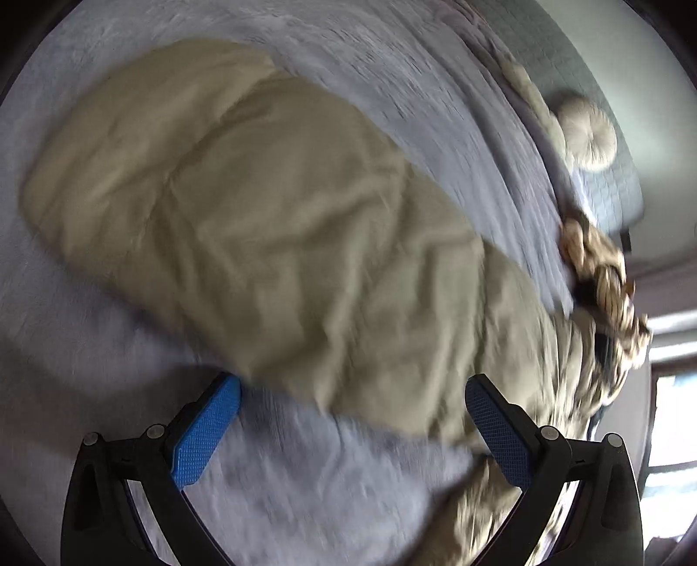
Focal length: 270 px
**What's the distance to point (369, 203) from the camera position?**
12.9 cm

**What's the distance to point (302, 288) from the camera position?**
10.4 cm

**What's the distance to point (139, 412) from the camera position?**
6.4 cm

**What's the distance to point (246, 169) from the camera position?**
9.5 cm

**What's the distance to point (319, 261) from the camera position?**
10.9 cm

